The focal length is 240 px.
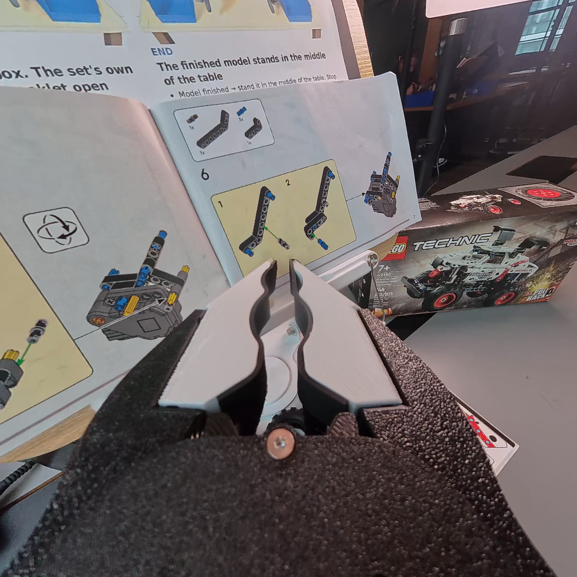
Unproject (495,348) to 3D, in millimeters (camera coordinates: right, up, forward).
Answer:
(260, -76, 304)

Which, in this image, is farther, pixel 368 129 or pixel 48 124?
pixel 368 129

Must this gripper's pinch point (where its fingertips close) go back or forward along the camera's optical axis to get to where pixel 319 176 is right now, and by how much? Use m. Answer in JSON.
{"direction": "forward", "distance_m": 0.025}

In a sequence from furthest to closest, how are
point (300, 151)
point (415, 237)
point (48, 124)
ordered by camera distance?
point (415, 237), point (300, 151), point (48, 124)

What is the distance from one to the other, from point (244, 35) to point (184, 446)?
21.5cm

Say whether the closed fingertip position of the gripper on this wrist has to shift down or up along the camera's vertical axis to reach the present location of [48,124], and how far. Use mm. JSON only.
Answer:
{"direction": "up", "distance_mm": 55}

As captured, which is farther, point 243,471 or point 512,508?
point 512,508

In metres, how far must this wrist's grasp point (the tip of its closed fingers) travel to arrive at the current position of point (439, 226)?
0.22

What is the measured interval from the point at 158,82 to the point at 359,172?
144mm

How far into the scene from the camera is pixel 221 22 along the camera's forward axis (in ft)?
0.47

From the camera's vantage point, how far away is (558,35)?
9.032 feet

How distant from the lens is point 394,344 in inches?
3.20

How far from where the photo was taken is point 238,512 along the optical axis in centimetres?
4.2

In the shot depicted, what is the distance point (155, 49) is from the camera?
5.07 inches

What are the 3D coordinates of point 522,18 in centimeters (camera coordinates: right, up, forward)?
(276.2, 318.8, 286.1)

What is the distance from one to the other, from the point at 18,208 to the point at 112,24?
103 mm

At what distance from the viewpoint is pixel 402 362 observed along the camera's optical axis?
0.07 meters

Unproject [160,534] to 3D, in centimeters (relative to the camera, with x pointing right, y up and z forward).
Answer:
(-2.1, -4.1, 4.0)

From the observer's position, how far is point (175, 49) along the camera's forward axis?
0.13 metres

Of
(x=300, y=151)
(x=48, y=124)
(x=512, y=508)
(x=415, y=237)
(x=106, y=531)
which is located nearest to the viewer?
(x=106, y=531)

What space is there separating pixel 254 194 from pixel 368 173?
0.339ft

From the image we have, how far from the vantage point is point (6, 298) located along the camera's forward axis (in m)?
0.10

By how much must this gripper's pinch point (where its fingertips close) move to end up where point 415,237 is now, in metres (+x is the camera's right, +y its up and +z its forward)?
(0.147, 0.045, 0.127)

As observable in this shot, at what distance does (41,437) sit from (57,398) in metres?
0.03

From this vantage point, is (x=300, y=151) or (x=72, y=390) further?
(x=300, y=151)

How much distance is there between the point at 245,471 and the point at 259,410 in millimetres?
30

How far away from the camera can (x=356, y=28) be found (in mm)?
191
